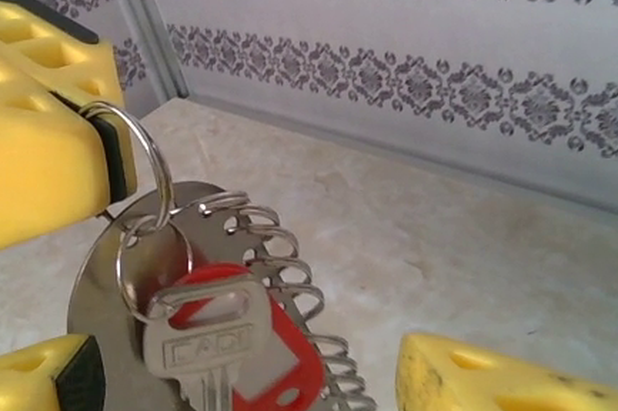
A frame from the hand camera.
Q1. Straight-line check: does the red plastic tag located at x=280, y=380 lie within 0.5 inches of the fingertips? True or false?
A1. False.

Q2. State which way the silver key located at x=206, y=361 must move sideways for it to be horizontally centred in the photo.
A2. right

